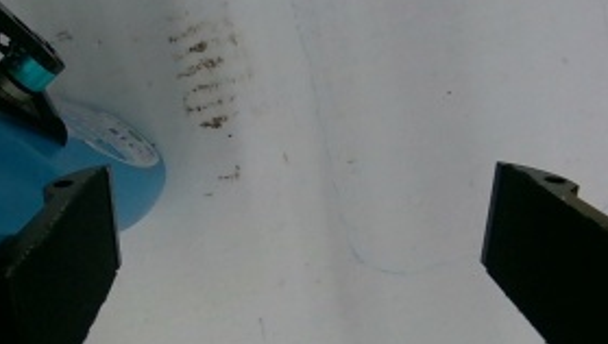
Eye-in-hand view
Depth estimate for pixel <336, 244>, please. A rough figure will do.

Roughly 30 cm.

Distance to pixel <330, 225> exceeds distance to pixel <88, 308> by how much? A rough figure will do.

Roughly 21 cm.

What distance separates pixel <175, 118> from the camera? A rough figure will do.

Roughly 28 cm.

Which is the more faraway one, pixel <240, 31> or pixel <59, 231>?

Pixel <240, 31>.

